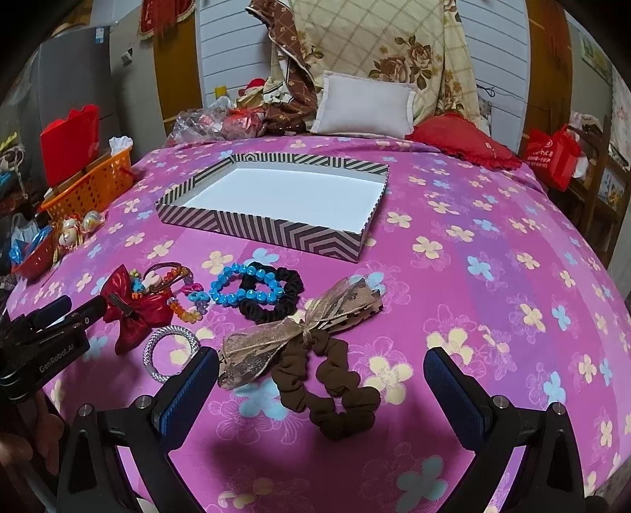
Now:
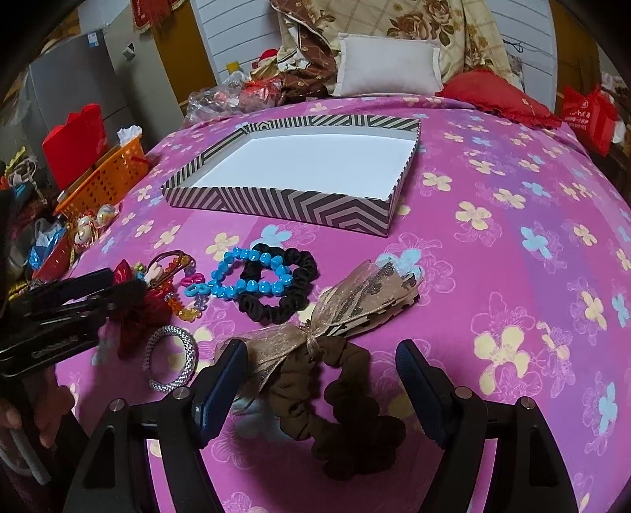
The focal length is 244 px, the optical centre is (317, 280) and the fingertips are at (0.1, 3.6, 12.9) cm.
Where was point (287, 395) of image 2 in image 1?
[289, 372]
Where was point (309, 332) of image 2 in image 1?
[304, 325]
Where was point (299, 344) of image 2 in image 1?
[297, 334]
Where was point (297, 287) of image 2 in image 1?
[288, 297]
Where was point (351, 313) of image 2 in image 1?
[336, 313]
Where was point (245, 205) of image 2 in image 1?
[239, 229]
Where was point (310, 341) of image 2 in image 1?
[305, 332]
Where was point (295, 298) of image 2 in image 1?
[287, 305]
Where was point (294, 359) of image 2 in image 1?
[293, 345]
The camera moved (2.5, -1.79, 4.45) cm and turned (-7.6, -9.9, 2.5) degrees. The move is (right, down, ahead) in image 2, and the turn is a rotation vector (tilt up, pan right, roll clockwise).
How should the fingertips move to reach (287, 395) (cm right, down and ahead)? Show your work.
In image 1: (289, 372)
Lens distortion: small
With the camera's turn undone = (289, 372) rotated by (7.6, 9.9, -2.5) degrees = (335, 336)
Shift in y = 336 - 395 = -59 px
Pixels from centre = 336 - 280 = 56 px
Depth = (focal length * move down - pixels from centre * move ahead) / shift = (244 * (-1.79) - 56 * 4.45) / (-59) = (-436.76 - 249.2) / (-59) = -685.96 / (-59) = 11.6 cm
Right of the camera ≈ -1.6 cm
Down from the camera ≈ 6.0 cm
From the fingertips = (right, down, depth) - fingertips = (-1.6, 6.0, 11.6) - (0.1, 3.6, 12.9) = (-1.7, 2.4, -1.3) cm
Between the fingers? no
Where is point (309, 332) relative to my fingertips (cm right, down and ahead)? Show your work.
In image 1: (304, 325)
Lens distortion: small
With the camera's turn undone = (304, 325) rotated by (7.6, 9.9, -2.5) degrees = (347, 292)
Shift in y = 292 - 332 = -40 px
Pixels from centre = 292 - 280 = 12 px
Depth = (focal length * move down - pixels from centre * move ahead) / shift = (244 * (-1.79) - 12 * 4.45) / (-40) = (-436.76 - 53.4) / (-40) = -490.16 / (-40) = 12.3 cm
Right of the camera = (x - centre x) * depth / focal length = (309 - 317) * 12.3 / 244 = -0.4 cm
Down from the camera = (y - centre y) * depth / focal length = (332 - 280) * 12.3 / 244 = 2.6 cm
From the fingertips = (right, down, depth) - fingertips = (-0.4, 2.6, 12.3) - (0.1, 3.6, 12.9) = (-0.5, -1.0, -0.6) cm
Between the fingers? maybe
